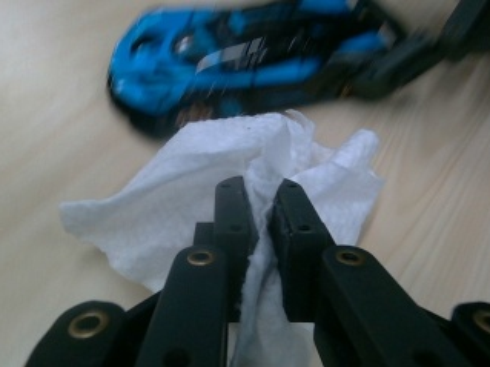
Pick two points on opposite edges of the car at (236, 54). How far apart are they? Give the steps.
Physical size ≈ 15.0 cm
Opposite edges: (108, 84), (393, 19)
Apparent size = sqrt((393 - 108)^2 + (84 - 19)^2) = 292 px
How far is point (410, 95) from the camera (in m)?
0.191
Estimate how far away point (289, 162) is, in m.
0.097
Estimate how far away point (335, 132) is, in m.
0.169
